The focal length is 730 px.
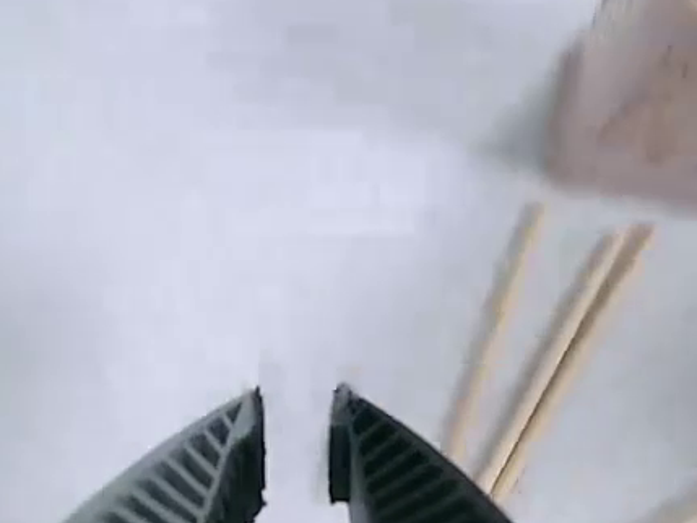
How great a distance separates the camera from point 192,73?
302 mm

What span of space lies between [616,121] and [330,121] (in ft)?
0.361

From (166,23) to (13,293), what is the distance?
12.8 centimetres

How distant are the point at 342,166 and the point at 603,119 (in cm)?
9.9

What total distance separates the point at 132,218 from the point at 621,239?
0.621 ft

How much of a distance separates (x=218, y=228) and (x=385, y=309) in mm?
74

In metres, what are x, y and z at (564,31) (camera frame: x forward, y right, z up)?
(0.290, 0.082, 0.088)

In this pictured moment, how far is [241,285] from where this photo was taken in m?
0.288

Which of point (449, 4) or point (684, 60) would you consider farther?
point (449, 4)

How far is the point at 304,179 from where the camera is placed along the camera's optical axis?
11.47 inches

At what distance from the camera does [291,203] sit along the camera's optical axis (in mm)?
291

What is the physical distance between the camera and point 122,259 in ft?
0.965

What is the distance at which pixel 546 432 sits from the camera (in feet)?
0.880

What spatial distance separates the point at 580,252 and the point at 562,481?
83 millimetres

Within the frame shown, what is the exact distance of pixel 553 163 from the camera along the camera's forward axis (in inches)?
11.06

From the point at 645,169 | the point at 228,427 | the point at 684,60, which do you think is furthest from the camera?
the point at 645,169

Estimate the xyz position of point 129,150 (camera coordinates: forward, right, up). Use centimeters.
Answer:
(30.0, -9.0, 4.6)

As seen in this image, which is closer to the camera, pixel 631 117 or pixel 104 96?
pixel 631 117

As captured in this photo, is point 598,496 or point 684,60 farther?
point 598,496

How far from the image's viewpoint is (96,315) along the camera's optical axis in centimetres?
29.2

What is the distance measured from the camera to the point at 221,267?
0.290 metres

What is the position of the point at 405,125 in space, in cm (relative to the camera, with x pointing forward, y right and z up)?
(29.0, 2.2, 5.3)

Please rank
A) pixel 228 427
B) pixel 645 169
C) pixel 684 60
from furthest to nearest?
pixel 645 169
pixel 684 60
pixel 228 427
